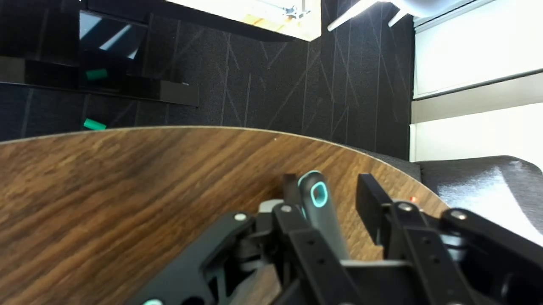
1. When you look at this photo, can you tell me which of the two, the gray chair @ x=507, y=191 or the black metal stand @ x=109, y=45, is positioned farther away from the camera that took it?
gray chair
